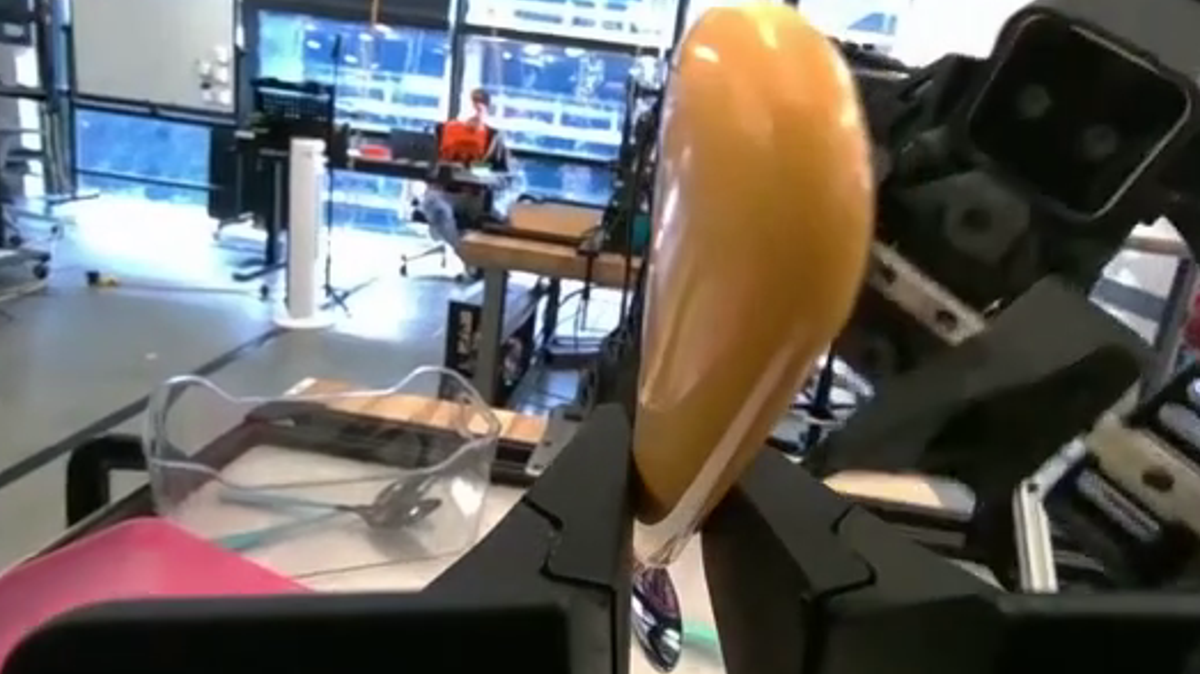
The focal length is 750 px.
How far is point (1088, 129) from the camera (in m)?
0.184
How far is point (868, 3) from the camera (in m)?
4.392
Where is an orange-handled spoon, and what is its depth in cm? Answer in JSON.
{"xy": [739, 241], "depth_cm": 5.8}
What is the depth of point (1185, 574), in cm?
18.3
